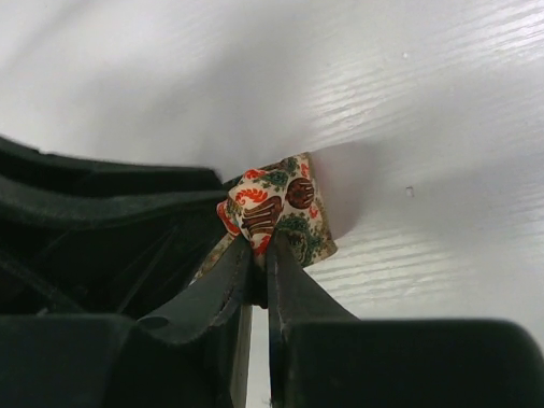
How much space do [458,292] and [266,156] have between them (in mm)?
104

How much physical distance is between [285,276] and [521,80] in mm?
117

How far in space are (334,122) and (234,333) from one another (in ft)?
0.425

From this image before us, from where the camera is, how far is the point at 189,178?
0.205 metres

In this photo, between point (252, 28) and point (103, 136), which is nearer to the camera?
point (252, 28)

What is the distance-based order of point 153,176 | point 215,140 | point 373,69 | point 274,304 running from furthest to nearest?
1. point 215,140
2. point 153,176
3. point 373,69
4. point 274,304

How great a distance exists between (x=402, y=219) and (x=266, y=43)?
0.098m

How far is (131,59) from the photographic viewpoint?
225 mm

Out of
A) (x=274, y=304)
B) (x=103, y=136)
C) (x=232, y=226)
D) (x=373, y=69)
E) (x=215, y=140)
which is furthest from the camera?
(x=103, y=136)

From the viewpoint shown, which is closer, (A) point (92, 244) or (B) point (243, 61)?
(A) point (92, 244)

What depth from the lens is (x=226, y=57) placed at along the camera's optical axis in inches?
7.86

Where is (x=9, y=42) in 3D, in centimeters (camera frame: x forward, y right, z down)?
(26.5, -16.7, -10.2)

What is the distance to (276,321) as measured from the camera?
0.246 feet

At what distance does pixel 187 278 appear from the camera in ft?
0.623

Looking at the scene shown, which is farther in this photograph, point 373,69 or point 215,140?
point 215,140

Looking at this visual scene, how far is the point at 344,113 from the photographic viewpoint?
0.595ft

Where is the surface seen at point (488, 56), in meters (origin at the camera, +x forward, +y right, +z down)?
(0.152, 0.080, -0.054)

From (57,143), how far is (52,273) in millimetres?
149

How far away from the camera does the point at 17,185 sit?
130 mm

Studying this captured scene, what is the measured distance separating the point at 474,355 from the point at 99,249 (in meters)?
0.146

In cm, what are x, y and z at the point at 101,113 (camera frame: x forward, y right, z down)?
(24.4, -9.8, -5.2)

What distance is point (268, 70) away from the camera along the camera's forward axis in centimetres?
19.2

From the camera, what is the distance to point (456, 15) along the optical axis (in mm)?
153
